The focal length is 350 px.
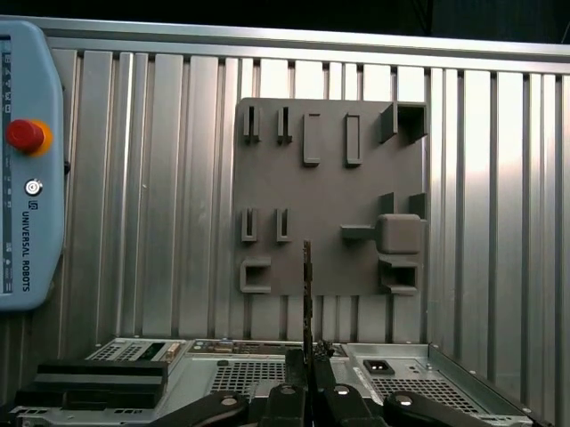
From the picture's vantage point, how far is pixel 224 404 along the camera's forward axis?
103 mm

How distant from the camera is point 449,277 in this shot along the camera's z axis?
39.4 centimetres

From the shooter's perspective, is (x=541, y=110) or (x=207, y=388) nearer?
(x=207, y=388)

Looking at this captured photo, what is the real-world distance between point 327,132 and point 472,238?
0.667ft

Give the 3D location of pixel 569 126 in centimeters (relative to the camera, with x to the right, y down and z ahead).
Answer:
(33.5, -10.7, 40.9)

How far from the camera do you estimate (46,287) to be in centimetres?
35.0

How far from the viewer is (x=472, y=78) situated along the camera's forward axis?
1.332ft

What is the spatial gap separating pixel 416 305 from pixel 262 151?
0.242 metres

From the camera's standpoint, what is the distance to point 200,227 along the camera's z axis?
386 millimetres

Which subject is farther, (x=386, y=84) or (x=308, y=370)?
(x=386, y=84)

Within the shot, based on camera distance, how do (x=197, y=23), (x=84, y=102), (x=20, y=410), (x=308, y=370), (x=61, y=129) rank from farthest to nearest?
(x=197, y=23) → (x=84, y=102) → (x=61, y=129) → (x=20, y=410) → (x=308, y=370)

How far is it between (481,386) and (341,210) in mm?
204

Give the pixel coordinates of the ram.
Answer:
[307, 284]

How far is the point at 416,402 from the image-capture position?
107 mm

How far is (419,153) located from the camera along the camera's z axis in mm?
394

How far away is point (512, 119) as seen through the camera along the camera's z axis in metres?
0.406

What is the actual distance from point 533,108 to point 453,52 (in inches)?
4.49

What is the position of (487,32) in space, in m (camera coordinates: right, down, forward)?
(0.749, -0.684, 1.283)
